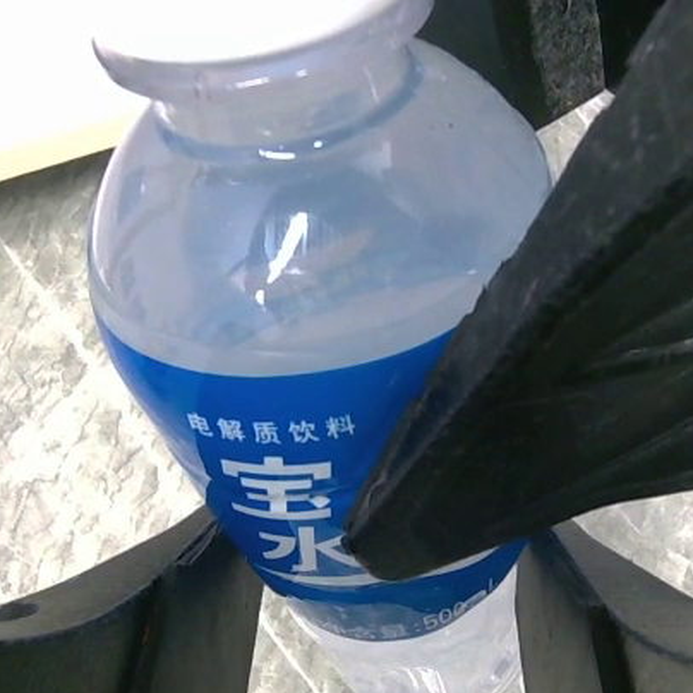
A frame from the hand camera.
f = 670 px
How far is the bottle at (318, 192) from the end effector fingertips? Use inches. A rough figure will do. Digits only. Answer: 3
